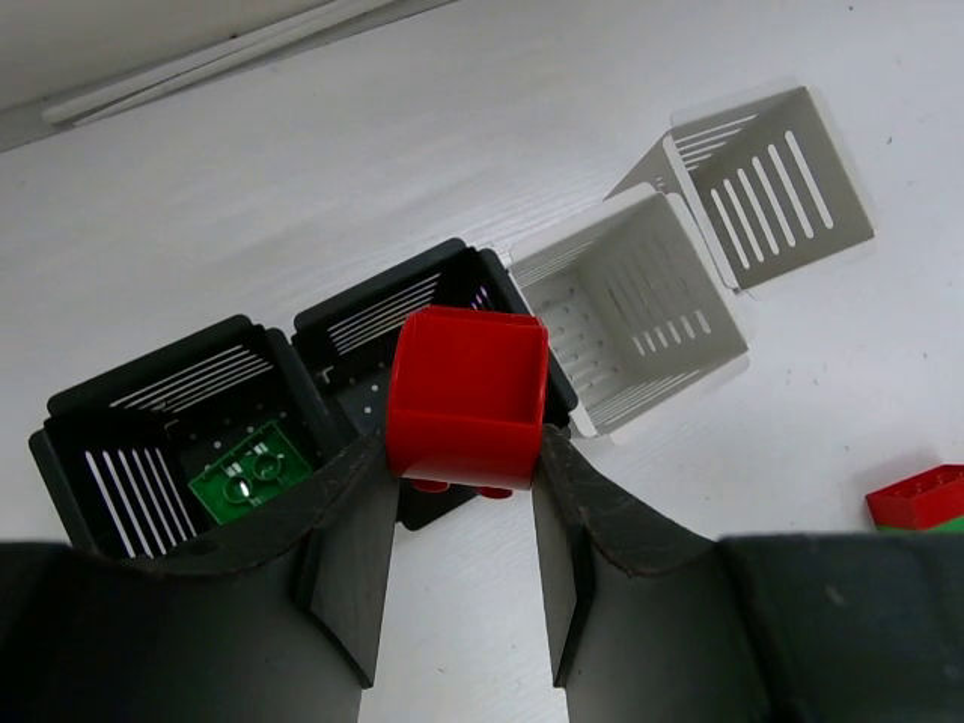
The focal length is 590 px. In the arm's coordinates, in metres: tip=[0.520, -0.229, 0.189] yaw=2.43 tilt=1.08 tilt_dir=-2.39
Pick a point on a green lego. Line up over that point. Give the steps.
Green lego: at (265, 466)
Spot straight below the gripper: (463, 433)
Gap right in the image ≈ -0.075 m
Gap up in the image ≈ -0.004 m
Image right, in the arm's axes = (cos(yaw), sin(yaw)) = (cos(2.43), sin(2.43)) = (-0.757, 0.653)
Image up, in the arm's axes = (-sin(yaw), cos(yaw)) = (-0.653, -0.757)
Move = gap right · image right + gap up · image up = -0.075 · (-0.757, 0.653) + (-0.004) · (-0.653, -0.757) = (0.059, -0.046) m
Target = tip + move = (0.520, -0.229) + (0.059, -0.046) = (0.579, -0.275) m
Distance to move = √(0.059² + (-0.046)²) = 0.075 m
Lined up already (within 0.02 m)? 0.075 ≥ 0.02, so no
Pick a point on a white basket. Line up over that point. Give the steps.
White basket: at (621, 279)
Spot straight below the gripper: (463, 433)
Gap right in the image ≈ 0.101 m
Gap up in the image ≈ 0.090 m
Image right, in the arm's axes = (cos(yaw), sin(yaw)) = (cos(2.43), sin(2.43)) = (-0.757, 0.653)
Image up, in the arm's axes = (-sin(yaw), cos(yaw)) = (-0.653, -0.757)
Move = gap right · image right + gap up · image up = 0.101 · (-0.757, 0.653) + 0.090 · (-0.653, -0.757) = (-0.135, -0.002) m
Target = tip + move = (0.520, -0.229) + (-0.135, -0.002) = (0.385, -0.231) m
Distance to move = √((-0.135)² + (-0.002)²) = 0.135 m
Lined up already (within 0.02 m)? 0.135 ≥ 0.02, so no
